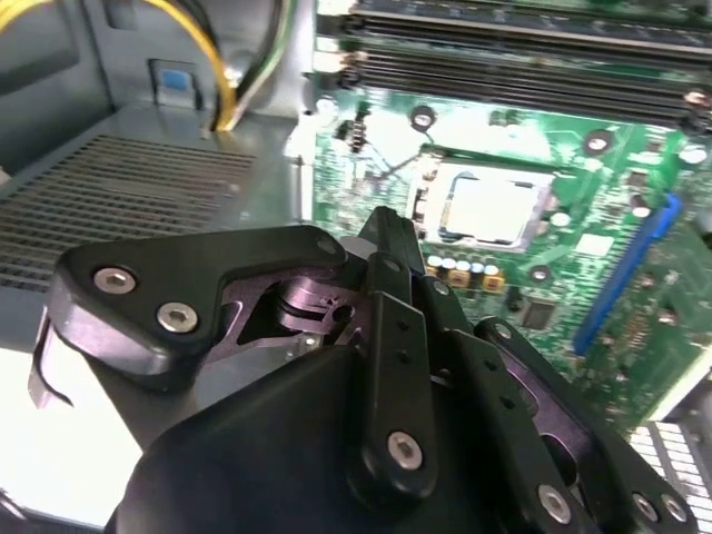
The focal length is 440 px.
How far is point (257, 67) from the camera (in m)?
0.18
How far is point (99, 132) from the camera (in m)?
0.19
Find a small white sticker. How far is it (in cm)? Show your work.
Position in the image: (594, 245)
Endpoints: (578, 243), (610, 247)
Apparent span = √((610 - 578)² + (247 - 243)²) = 32 px
Actual span ≈ 1.5 cm
Depth = focal length · actual span / apparent span = 440 · 1.5 / 32 = 20.6 cm
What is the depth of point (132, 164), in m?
0.17
